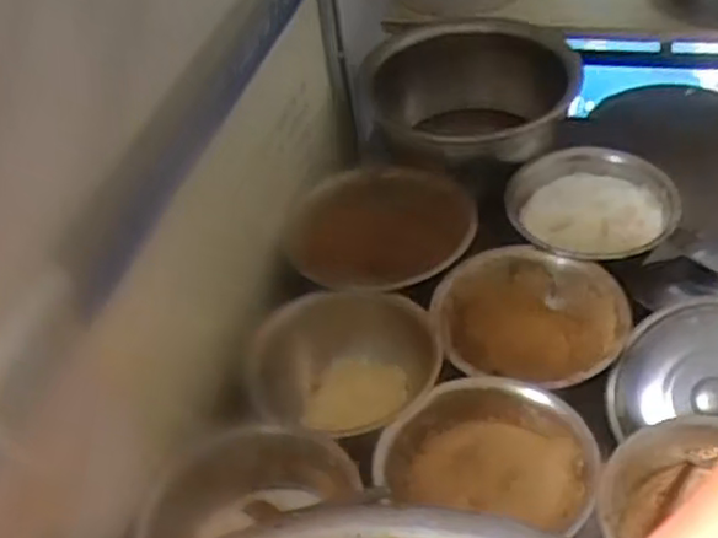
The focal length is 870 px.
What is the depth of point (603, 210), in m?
0.954
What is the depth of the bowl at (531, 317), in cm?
87.9
